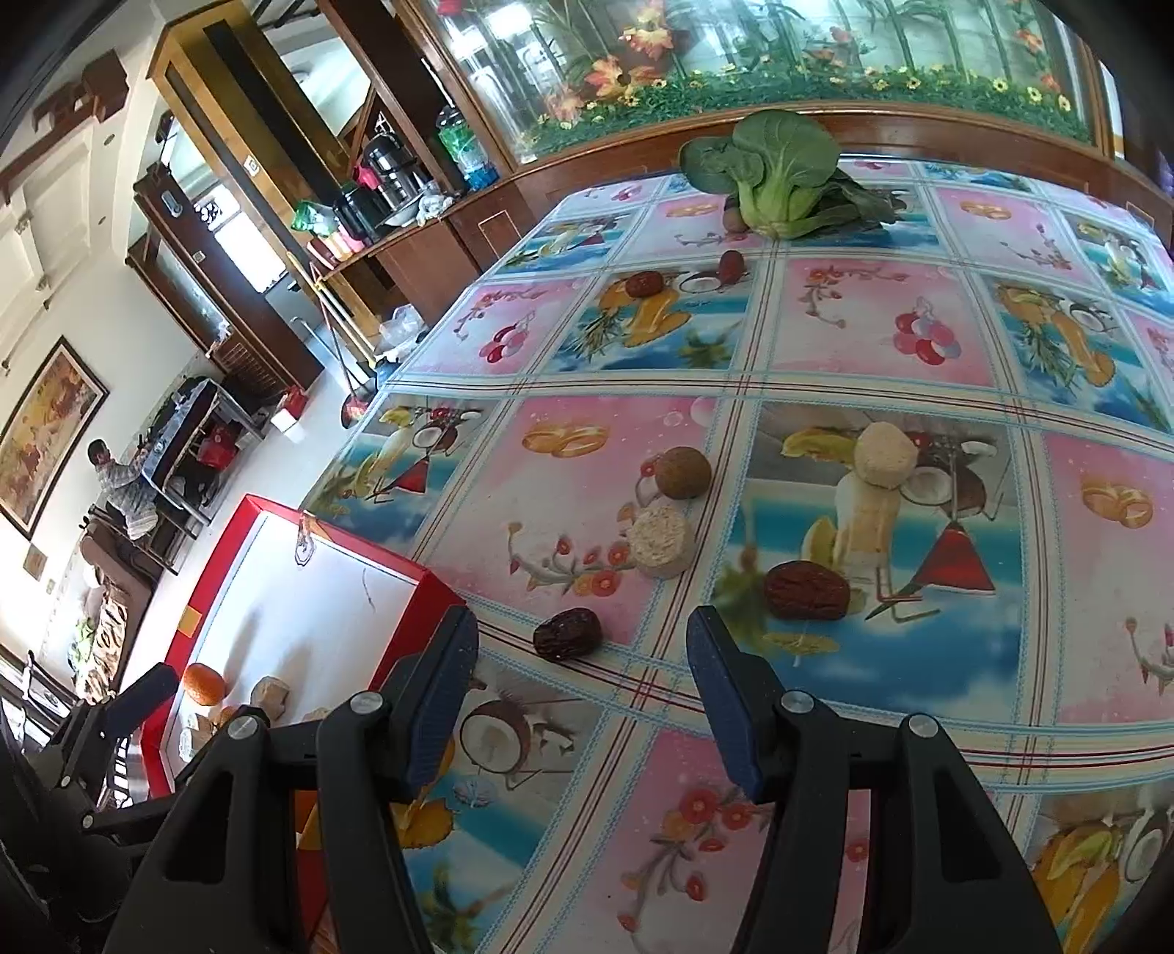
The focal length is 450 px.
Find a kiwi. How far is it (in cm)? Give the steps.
Position in the image: (683, 474)
Endpoints: (652, 473), (712, 473)
Apparent size = 712 - 652 = 60 px
Actual size ~ 2.4 cm
Depth = focal length * actual size / apparent size = 450 * 2.4 / 60 = 18.0 cm
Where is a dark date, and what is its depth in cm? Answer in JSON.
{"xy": [568, 633], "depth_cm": 15.7}
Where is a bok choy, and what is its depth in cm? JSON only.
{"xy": [778, 177], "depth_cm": 23.8}
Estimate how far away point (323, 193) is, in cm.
141.4
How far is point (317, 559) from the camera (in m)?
0.253
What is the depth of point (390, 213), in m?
1.305
